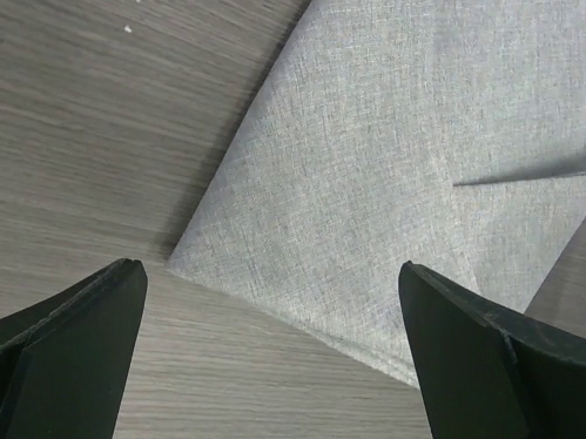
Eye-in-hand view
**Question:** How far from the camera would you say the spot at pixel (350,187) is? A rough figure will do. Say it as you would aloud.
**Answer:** twenty-six centimetres

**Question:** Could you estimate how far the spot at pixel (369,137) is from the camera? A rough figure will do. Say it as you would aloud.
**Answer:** twenty-six centimetres

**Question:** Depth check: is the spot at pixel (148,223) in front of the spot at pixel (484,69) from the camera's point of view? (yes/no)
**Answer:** yes

